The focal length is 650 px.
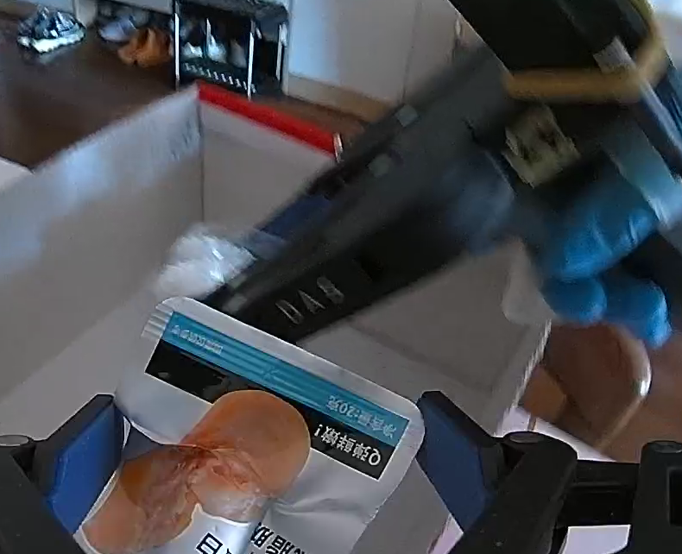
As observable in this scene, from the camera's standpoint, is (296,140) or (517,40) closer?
(517,40)

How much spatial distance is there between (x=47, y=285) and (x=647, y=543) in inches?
10.46

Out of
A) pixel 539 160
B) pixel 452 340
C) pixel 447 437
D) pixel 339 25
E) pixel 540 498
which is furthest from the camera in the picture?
pixel 339 25

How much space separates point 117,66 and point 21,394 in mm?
2198

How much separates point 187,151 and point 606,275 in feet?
0.73

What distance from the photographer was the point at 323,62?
6.520 ft

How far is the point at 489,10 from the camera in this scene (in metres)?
0.13

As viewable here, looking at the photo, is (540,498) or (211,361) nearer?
(540,498)

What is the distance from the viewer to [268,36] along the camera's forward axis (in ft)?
6.27

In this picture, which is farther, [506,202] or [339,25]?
[339,25]

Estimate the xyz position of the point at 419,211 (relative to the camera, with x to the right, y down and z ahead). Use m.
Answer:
(0.019, -0.016, 0.156)

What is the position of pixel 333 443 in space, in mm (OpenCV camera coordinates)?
(-1, 34, 129)

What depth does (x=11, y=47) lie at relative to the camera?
225.3 centimetres

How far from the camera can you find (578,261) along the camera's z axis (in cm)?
16.5

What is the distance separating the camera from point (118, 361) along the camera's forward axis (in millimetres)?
309

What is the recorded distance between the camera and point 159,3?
6.980 ft

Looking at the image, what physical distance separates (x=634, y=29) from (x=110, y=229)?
0.25 metres

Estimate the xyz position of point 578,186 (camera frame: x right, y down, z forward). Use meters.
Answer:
(0.062, -0.022, 0.157)

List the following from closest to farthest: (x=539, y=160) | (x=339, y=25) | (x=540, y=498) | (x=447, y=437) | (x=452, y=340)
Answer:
(x=540, y=498), (x=447, y=437), (x=539, y=160), (x=452, y=340), (x=339, y=25)

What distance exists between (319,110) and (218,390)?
78.30 inches

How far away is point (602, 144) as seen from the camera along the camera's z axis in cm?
14.4

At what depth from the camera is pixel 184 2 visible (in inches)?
74.24

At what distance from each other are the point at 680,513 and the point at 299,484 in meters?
0.07
